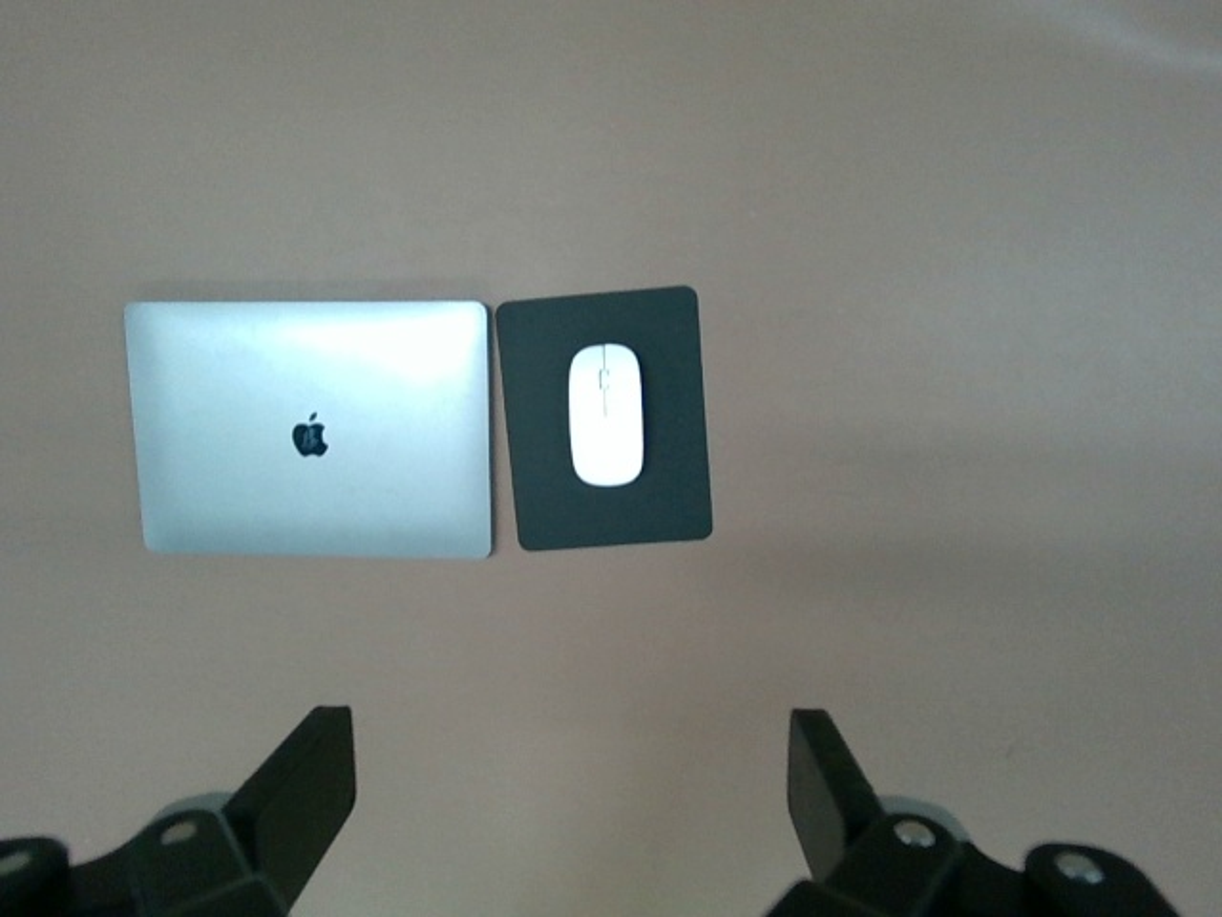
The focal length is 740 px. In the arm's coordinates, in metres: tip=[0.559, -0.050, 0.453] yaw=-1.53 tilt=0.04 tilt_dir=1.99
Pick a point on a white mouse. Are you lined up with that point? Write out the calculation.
White mouse: pixel (604, 373)
Spot straight below the gripper: (627, 484)
Gap right in the picture ≈ -0.016 m
Gap up in the picture ≈ 0.091 m
Picture right, in the arm's axes = (cos(yaw), sin(yaw)) = (cos(-1.53), sin(-1.53)) = (0.041, -0.999)
Picture up, in the arm's axes = (-sin(yaw), cos(yaw)) = (0.999, 0.041)
Move = gap right · picture right + gap up · picture up = -0.016 · (0.041, -0.999) + 0.091 · (0.999, 0.041) = (0.090, 0.020) m
Goal = tip + move = (0.559, -0.050) + (0.090, 0.020) = (0.649, -0.030) m
Distance to move = √(0.090² + 0.020²) = 0.092 m
Lined up (within 0.02 m)? 0.092 ≥ 0.02, so no
